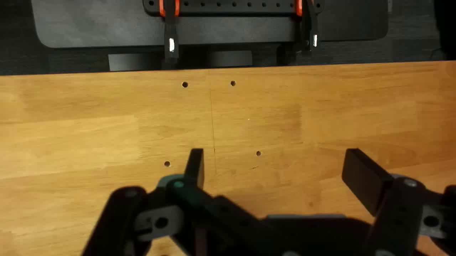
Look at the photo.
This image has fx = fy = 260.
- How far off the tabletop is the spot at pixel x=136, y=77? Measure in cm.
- 0.0 centimetres
